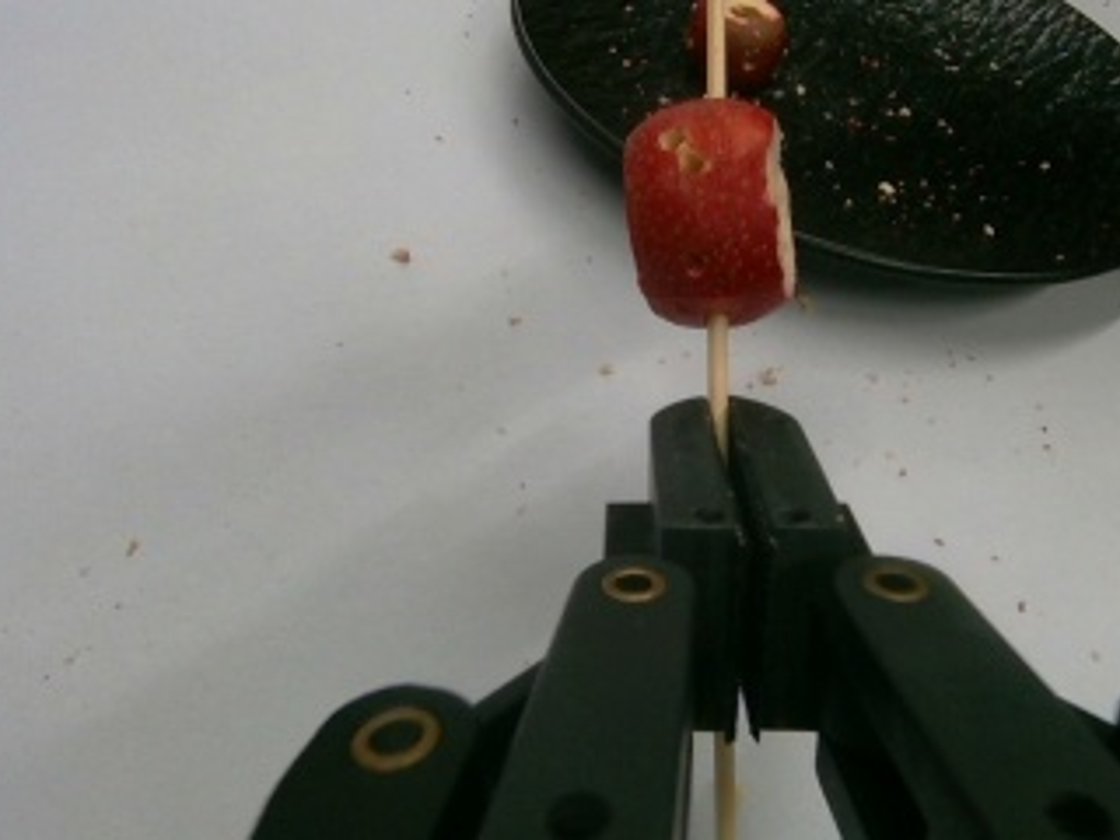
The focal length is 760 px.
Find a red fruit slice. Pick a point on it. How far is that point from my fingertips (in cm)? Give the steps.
Where the fingertips would meet: at (702, 470), depth ≈ 11.4 cm
Red fruit slice: at (708, 211), depth ≈ 8.7 cm
Forward = object depth - fingertip depth = 8.7 - 11.4 = -2.7 cm
Right of the fingertips ≈ -0.1 cm
Down from the fingertips ≈ -3.1 cm
Straight-line distance = √(forward² + right² + down²) = √((-2.7)² + (-0.1)² + (-3.1)²) = 4.1 cm
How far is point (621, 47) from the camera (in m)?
0.222
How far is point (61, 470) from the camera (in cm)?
13.4
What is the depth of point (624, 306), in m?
0.180
